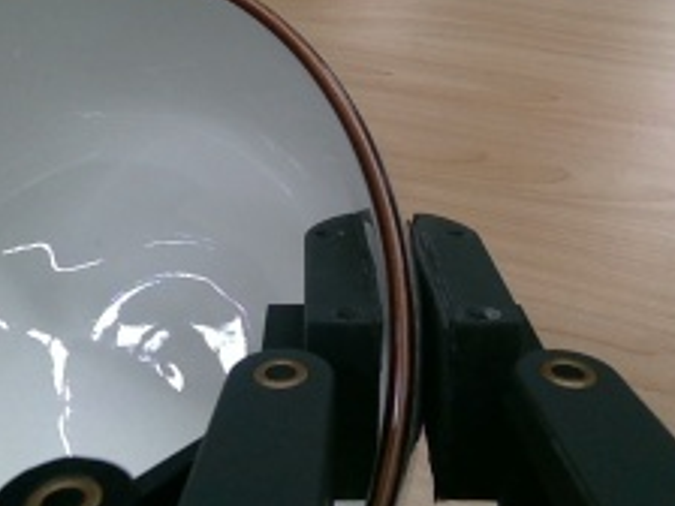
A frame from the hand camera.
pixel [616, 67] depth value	15.0 inches
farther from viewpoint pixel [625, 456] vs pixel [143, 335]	Pixel [143, 335]
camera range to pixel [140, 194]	6.5 inches
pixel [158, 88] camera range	6.0 inches
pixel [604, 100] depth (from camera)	14.2 inches
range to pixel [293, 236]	5.8 inches
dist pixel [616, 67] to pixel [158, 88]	12.4 inches
